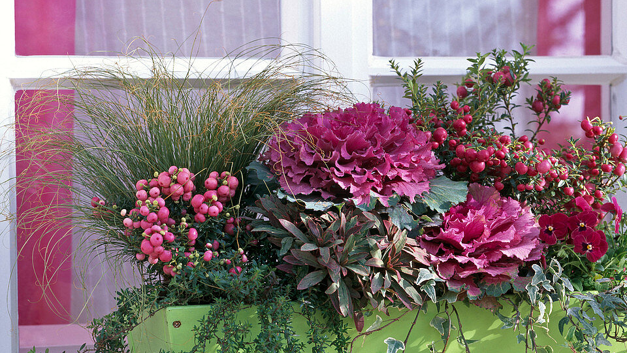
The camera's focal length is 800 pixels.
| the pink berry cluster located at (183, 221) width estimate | 0.164 m |
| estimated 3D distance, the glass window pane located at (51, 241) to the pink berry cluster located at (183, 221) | 0.300 m |
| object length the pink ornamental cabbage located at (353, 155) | 0.195 m |
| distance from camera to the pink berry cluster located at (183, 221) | 0.892 m |
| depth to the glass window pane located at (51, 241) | 1.091 m |
